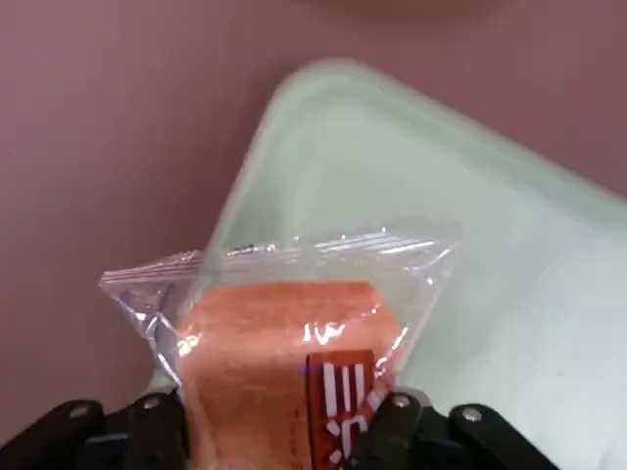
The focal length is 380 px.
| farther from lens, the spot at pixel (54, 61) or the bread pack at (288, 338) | spot at pixel (54, 61) |
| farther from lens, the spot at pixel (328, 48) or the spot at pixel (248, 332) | spot at pixel (328, 48) |
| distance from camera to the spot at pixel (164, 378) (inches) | 8.3 |
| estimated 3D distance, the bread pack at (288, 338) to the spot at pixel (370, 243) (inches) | 3.7 |
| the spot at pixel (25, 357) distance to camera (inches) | 8.4 |
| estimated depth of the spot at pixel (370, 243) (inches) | 8.0 |
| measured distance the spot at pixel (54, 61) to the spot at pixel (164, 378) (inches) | 6.8 |
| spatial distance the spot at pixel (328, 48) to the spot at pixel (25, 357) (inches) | 9.3 |
